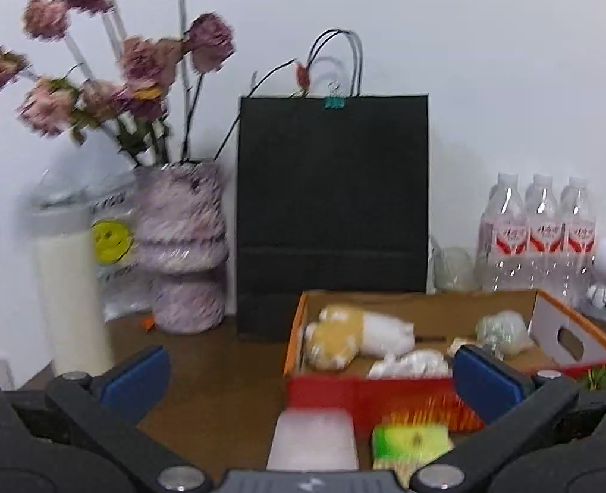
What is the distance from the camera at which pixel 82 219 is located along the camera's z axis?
35.9 cm

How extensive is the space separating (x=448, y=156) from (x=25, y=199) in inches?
29.74

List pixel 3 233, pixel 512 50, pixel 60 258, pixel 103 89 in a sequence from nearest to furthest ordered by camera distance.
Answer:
pixel 60 258, pixel 103 89, pixel 512 50, pixel 3 233

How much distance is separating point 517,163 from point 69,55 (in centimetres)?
77.5

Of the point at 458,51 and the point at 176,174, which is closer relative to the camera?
the point at 176,174

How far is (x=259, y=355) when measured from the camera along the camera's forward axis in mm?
556

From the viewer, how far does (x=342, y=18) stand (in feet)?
2.012

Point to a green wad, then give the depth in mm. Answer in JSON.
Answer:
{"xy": [503, 330], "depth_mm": 496}

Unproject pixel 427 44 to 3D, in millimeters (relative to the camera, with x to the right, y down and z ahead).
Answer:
(190, -307, 610)

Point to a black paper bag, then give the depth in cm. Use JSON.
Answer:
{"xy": [333, 208], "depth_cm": 57.0}

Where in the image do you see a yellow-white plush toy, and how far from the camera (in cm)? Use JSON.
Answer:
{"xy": [351, 337], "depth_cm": 50.2}

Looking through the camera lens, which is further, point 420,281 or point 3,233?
point 3,233

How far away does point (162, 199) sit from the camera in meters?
0.567

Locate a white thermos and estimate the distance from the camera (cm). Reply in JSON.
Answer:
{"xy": [69, 298], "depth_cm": 35.5}

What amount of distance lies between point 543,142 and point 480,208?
6.08 inches

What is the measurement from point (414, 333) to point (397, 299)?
2.12 inches

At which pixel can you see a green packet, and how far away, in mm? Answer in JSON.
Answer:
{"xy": [410, 441], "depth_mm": 335}

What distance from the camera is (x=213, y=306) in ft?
2.088

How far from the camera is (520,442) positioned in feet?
0.217

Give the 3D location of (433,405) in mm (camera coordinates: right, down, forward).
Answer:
(111, 136, 351)

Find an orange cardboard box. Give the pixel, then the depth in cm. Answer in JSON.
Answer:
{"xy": [582, 345], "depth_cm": 42.2}

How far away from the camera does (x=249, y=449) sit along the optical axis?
362mm

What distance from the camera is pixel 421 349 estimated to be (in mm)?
554
